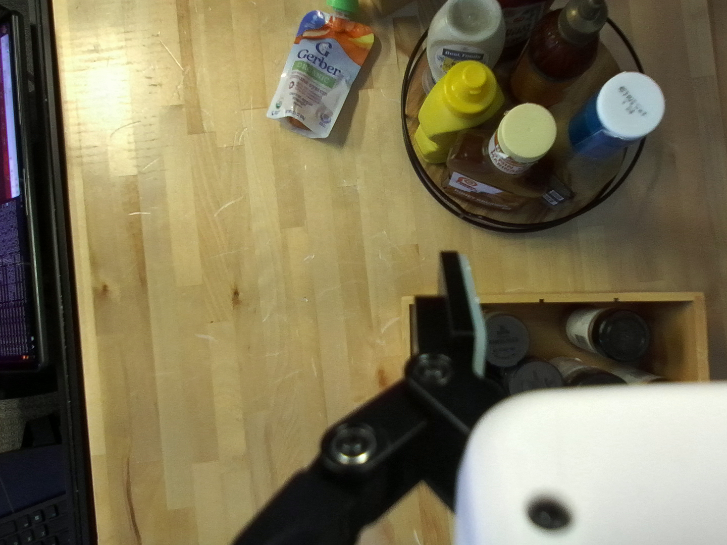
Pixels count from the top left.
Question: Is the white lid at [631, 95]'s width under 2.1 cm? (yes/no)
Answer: no

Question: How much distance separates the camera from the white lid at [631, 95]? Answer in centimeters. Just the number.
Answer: 32.0

